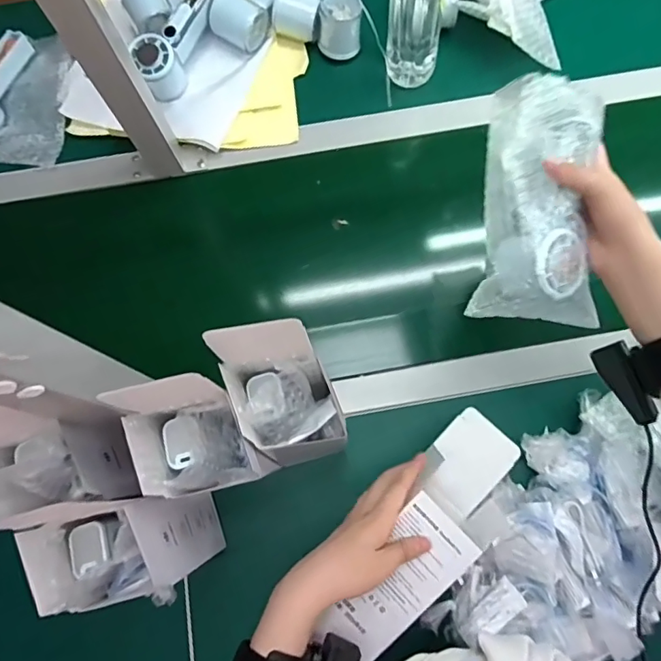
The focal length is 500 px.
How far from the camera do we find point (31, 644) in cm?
49.4

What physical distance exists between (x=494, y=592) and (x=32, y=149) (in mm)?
752

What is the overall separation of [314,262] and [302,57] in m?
0.617

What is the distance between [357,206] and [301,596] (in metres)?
0.987

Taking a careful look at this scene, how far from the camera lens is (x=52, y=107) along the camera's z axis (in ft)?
2.249

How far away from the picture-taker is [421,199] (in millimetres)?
1158

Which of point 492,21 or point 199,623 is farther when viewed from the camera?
point 492,21

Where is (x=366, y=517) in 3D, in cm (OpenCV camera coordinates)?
(3.0, 15.4, 40.7)

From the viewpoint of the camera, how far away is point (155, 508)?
401 millimetres

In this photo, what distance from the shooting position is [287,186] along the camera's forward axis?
1.202 m

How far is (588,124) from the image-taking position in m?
0.411

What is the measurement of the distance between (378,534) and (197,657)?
259 mm

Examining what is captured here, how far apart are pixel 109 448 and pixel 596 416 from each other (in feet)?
1.490

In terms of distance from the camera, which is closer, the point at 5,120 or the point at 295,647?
the point at 295,647

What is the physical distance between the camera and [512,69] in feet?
2.126

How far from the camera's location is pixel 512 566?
0.479 metres

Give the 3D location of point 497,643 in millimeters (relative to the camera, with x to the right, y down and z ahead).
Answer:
(138, 259, 402)

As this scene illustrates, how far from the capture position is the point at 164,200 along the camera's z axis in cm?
75.9

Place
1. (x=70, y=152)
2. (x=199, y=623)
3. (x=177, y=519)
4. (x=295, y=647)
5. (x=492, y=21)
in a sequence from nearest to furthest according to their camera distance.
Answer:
(x=295, y=647)
(x=177, y=519)
(x=199, y=623)
(x=492, y=21)
(x=70, y=152)

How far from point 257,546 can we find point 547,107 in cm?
51.7

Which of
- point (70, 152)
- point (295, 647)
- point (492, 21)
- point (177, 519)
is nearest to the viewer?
point (295, 647)

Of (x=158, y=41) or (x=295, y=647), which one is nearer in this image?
(x=295, y=647)

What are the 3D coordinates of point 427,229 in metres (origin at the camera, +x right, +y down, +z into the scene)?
(0.233, -0.239, 1.188)
